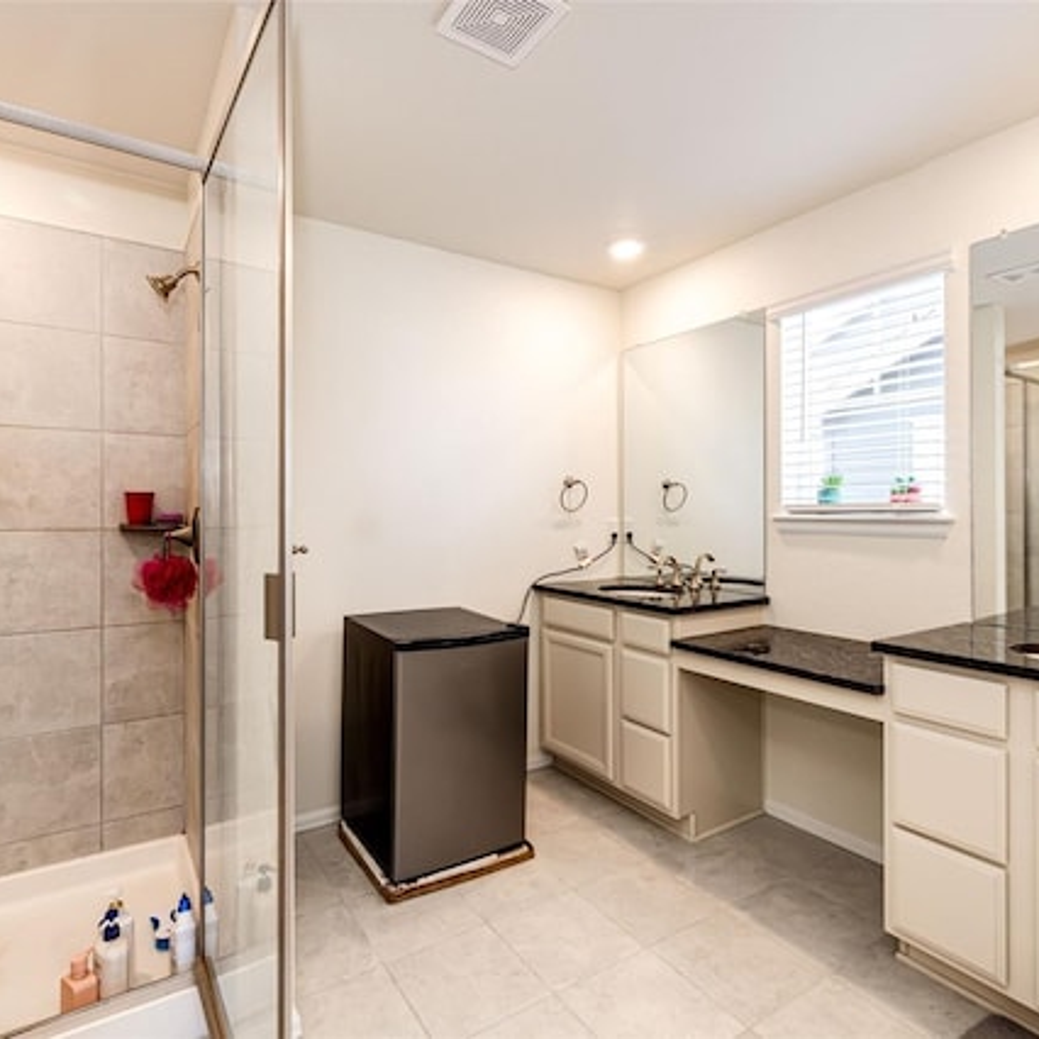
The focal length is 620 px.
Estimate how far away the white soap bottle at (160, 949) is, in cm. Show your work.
Edges: (156, 915), (163, 976)
Physical size ≈ 17.2 cm
Apparent size = √((163 − 156)² + (976 − 915)²) = 61 px
Distance from the camera = focal length × physical size / apparent size = 620 × 17.2 / 61 = 174.8 cm
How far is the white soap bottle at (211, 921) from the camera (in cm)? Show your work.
Edges: (209, 887), (209, 958)
Physical size ≈ 18.9 cm
Apparent size = 958 − 887 = 71 px
Distance from the camera = focal length × physical size / apparent size = 620 × 18.9 / 71 = 165.0 cm
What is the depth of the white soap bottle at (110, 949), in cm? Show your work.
Edges: (114, 899), (109, 998)
Physical size ≈ 25.8 cm
Apparent size = √((114 − 109)² + (998 − 899)²) = 99 px
Distance from the camera = focal length × physical size / apparent size = 620 × 25.8 / 99 = 161.6 cm
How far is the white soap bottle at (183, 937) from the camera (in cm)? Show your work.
Edges: (183, 893), (183, 973)
Physical size ≈ 21.9 cm
Apparent size = 973 − 893 = 80 px
Distance from the camera = focal length × physical size / apparent size = 620 × 21.9 / 80 = 169.7 cm
